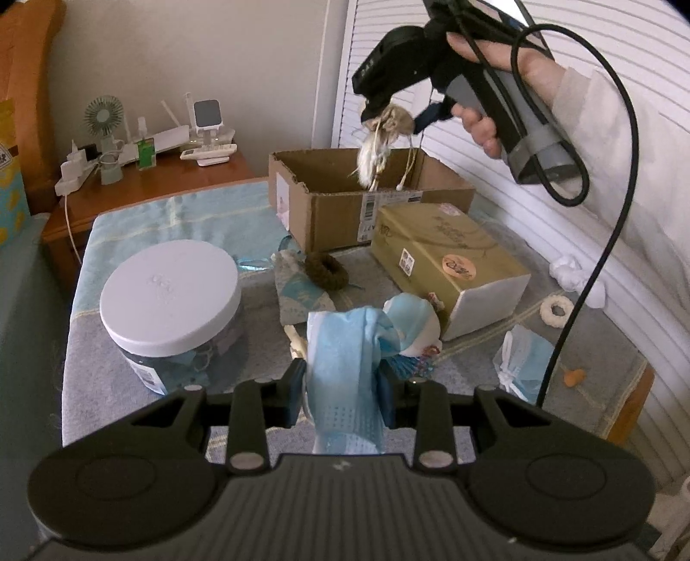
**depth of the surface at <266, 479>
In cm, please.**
approximately 5.3 cm

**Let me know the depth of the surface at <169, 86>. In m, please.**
approximately 0.668 m

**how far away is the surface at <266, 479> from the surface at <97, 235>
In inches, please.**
approximately 16.5 in

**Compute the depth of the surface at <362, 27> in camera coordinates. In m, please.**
approximately 0.675 m

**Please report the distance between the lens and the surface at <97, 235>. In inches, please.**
approximately 12.8 in

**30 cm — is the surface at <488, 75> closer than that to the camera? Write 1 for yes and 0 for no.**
1

